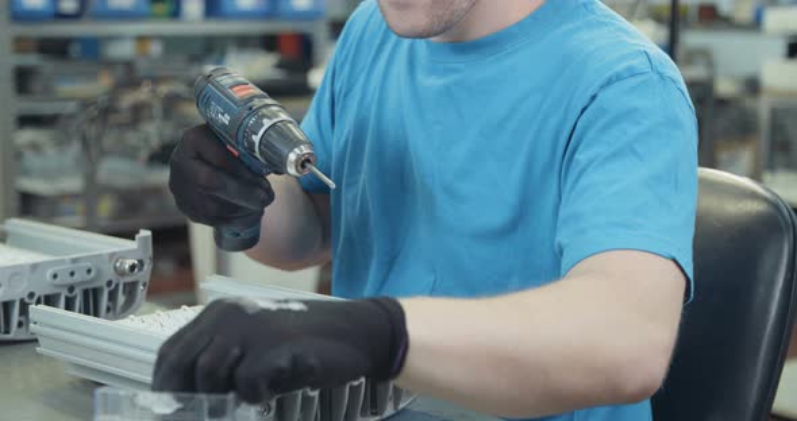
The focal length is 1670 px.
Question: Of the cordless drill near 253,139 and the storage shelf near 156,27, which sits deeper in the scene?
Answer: Looks like the storage shelf.

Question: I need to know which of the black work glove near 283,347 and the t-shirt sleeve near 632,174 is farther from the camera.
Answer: Probably the t-shirt sleeve.

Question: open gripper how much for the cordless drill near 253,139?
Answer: Roughly 0.2 feet.

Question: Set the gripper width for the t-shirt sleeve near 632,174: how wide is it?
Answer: 0.5 feet, roughly.

